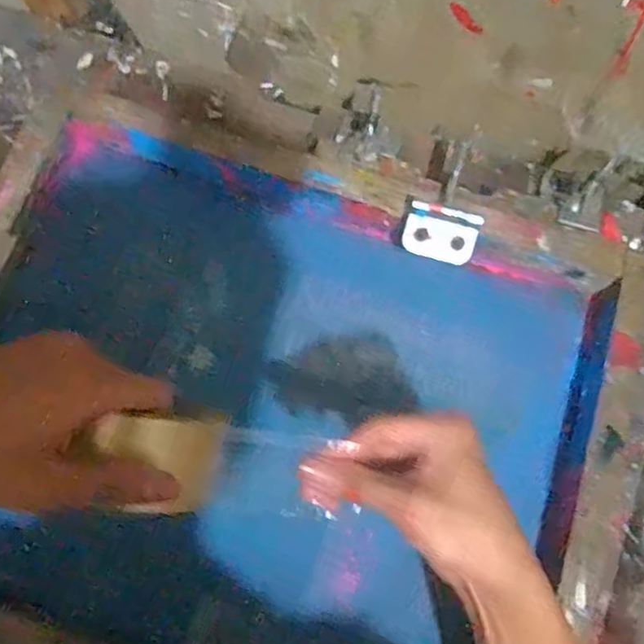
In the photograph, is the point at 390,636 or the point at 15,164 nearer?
the point at 390,636

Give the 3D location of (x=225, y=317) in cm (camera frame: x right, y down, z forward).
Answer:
(-8.6, -0.1, 54.7)

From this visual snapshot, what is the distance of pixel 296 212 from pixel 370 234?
0.070 metres

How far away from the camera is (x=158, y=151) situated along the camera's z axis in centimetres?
57.7

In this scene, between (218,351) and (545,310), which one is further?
(545,310)

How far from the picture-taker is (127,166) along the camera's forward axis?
0.567m

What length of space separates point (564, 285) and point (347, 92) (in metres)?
0.295

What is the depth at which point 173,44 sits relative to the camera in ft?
2.247

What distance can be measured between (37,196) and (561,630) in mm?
509

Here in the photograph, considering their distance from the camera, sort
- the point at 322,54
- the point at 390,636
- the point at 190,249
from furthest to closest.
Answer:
1. the point at 322,54
2. the point at 190,249
3. the point at 390,636

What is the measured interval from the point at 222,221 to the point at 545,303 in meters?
0.305

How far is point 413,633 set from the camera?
449mm

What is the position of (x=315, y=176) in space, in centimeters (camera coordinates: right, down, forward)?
(-0.8, -12.3, 56.7)

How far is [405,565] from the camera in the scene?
46.9 cm

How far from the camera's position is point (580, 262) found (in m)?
0.579

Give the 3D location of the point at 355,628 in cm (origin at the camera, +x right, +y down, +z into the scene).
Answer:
(2.6, 24.0, 45.2)

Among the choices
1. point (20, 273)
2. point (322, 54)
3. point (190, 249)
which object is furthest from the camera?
point (322, 54)

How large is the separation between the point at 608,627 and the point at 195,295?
43.7 centimetres

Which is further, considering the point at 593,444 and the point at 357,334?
the point at 357,334

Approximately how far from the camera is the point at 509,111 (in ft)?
2.096

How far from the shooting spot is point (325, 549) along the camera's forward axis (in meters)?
0.474

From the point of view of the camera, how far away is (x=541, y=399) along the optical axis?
1.788 feet

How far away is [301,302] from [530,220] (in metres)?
0.207
